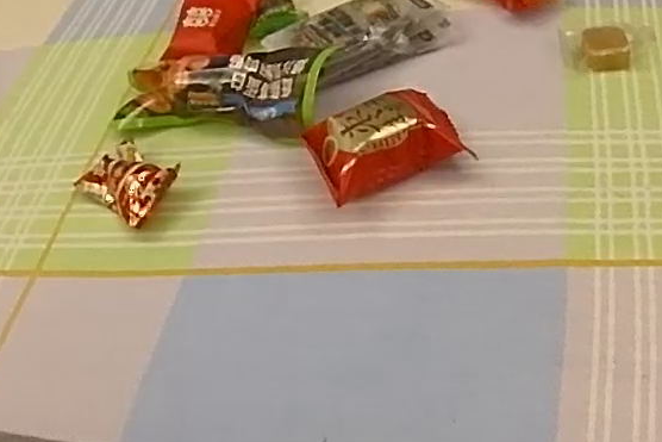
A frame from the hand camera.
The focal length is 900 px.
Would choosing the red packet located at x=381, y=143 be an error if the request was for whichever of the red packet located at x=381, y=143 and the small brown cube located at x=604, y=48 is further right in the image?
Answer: yes
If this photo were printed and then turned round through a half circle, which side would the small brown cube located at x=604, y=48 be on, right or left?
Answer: left
